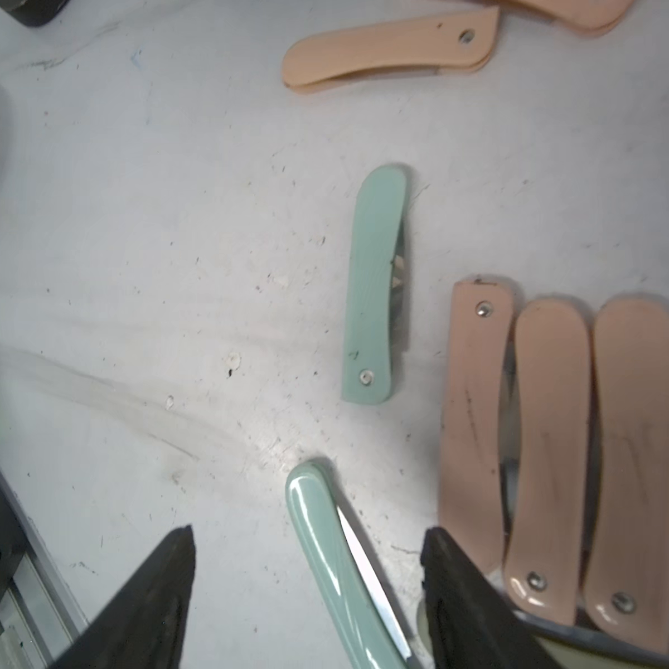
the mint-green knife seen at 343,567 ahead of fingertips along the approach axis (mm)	35
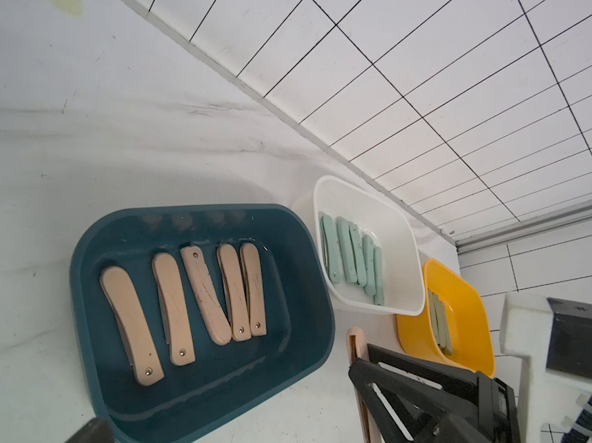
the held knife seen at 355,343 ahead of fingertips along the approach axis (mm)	141
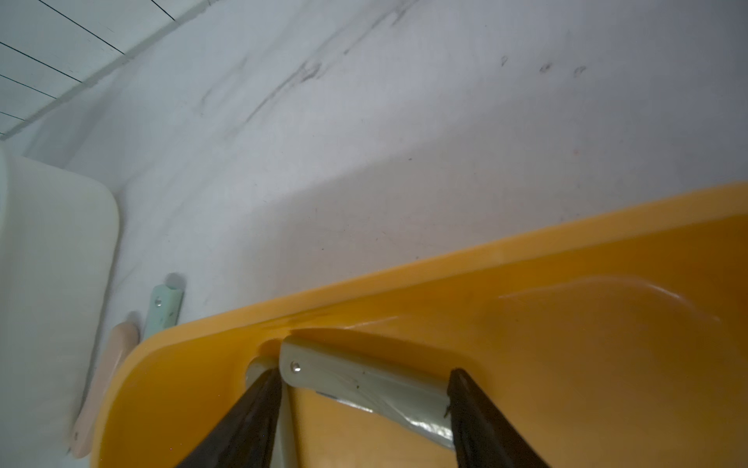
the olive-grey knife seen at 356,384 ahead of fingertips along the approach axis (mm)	6
